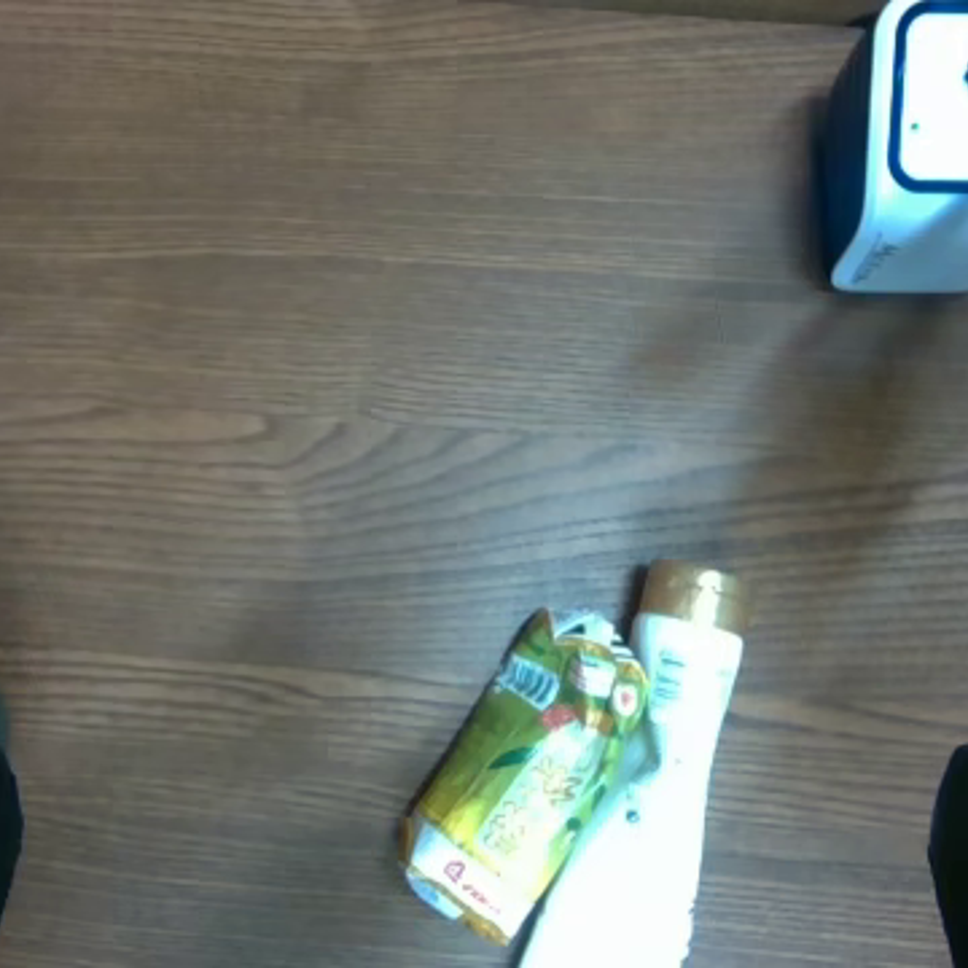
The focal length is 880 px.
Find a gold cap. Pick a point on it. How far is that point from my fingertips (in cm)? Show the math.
Where the fingertips would meet: pixel (454, 796), depth: about 9.5 cm
Gold cap: pixel (692, 592), depth: about 37.7 cm
Ahead = object depth - fingertip depth = 37.7 - 9.5 = 28.2 cm
Right of the fingertips: about 10.0 cm
Down from the fingertips: about 1.2 cm
Total distance = sqrt(ahead^2 + right^2 + down^2) = sqrt(28.2^2 + 10.0^2 + 1.2^2) = 29.9 cm
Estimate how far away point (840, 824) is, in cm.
40.3
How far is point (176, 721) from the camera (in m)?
0.409
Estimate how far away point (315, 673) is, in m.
0.414
